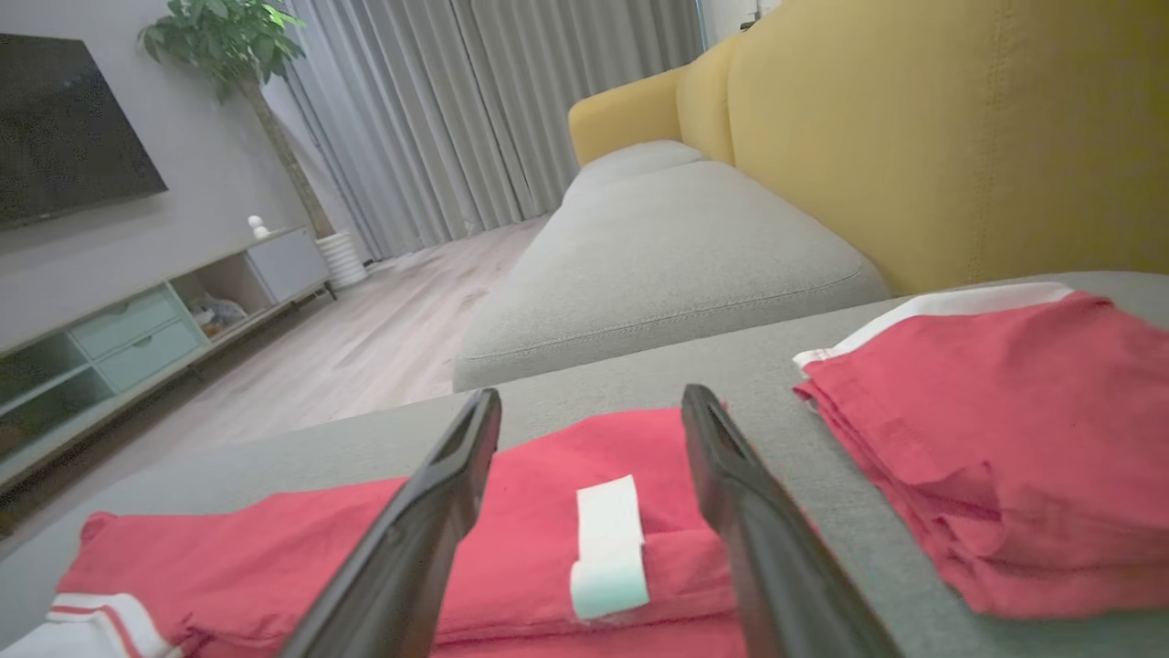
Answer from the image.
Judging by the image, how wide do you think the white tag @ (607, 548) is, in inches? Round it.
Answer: 1 in.
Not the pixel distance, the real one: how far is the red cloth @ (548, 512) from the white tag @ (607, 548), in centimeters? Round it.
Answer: 5 cm.
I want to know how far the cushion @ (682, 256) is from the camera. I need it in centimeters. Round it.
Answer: 59 cm.
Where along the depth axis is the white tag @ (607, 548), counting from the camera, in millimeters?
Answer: 161 mm.
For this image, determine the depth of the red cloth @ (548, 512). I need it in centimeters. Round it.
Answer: 21 cm.
